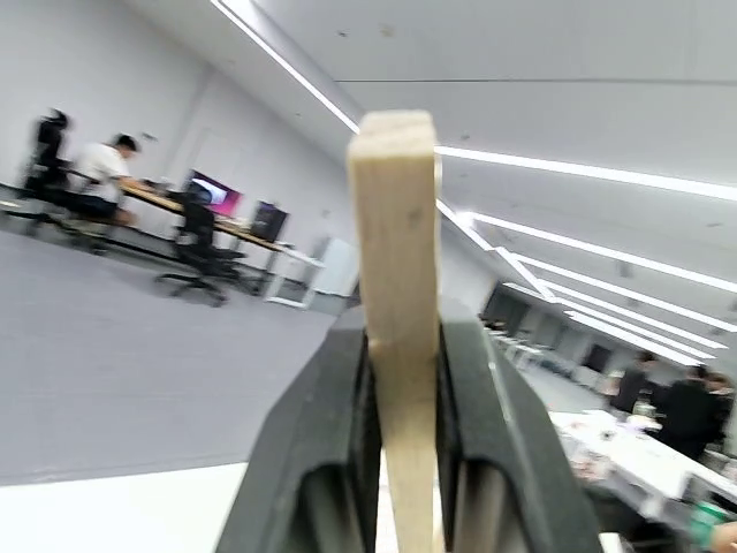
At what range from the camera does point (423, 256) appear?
63 mm

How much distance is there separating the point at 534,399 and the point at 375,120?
0.06 meters

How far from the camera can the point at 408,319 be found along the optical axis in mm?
68

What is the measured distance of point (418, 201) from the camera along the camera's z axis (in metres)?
0.06

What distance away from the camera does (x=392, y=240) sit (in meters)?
0.06

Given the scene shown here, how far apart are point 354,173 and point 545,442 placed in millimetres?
53

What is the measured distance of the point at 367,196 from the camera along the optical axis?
6.0cm

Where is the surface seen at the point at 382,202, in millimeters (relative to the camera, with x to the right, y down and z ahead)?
(-1, -16, 60)

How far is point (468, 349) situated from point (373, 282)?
0.075 feet

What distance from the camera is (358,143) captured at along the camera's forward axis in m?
0.06

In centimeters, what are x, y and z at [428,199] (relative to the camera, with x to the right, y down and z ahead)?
(0.7, -1.6, 6.1)

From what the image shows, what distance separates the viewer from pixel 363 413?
0.06m

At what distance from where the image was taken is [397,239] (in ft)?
0.20

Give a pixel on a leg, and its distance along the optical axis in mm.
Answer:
(394,229), 62 mm
